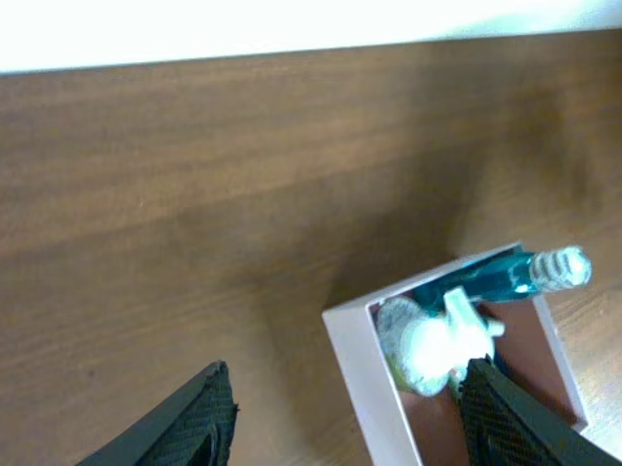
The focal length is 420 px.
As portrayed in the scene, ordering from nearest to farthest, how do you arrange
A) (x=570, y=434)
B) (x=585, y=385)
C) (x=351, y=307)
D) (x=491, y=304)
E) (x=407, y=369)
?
1. (x=570, y=434)
2. (x=407, y=369)
3. (x=351, y=307)
4. (x=491, y=304)
5. (x=585, y=385)

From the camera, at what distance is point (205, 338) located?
372mm

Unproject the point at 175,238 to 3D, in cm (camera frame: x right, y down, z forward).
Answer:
(-11.8, 0.5, 38.3)

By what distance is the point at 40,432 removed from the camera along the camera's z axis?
1.050 feet

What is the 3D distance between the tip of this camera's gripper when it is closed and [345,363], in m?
0.306

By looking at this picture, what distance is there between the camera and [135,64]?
40.8 centimetres

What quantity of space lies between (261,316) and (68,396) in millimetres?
156

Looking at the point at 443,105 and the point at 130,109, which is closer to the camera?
the point at 130,109

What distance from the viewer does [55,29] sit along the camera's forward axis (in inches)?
13.38

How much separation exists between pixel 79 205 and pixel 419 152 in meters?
0.357

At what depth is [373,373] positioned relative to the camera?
1.107 feet

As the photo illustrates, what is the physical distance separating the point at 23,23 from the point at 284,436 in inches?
15.11

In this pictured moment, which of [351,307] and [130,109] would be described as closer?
[351,307]

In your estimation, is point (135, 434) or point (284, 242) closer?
point (135, 434)

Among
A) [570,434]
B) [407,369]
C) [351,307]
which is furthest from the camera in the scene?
[351,307]

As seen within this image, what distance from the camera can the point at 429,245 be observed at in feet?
1.554

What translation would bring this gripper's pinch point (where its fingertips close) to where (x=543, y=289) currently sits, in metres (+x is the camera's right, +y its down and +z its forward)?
(0.180, 0.012, 0.227)

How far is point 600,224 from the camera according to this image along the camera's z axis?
592 mm

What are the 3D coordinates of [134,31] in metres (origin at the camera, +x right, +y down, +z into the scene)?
(-0.148, -0.170, 0.368)

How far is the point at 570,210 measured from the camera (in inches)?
22.60

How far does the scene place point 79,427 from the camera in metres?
0.329

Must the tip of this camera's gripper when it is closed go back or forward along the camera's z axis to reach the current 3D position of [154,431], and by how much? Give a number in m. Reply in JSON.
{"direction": "back", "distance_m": 0.029}

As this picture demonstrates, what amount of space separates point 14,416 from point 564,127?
731 mm

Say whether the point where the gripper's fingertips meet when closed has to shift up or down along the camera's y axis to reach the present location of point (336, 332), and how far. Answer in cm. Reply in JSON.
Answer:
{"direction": "down", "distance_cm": 5.8}

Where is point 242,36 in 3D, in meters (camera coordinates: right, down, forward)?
(-0.066, -0.194, 0.423)

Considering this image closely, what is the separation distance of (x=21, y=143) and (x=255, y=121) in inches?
7.78

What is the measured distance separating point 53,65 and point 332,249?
0.963 ft
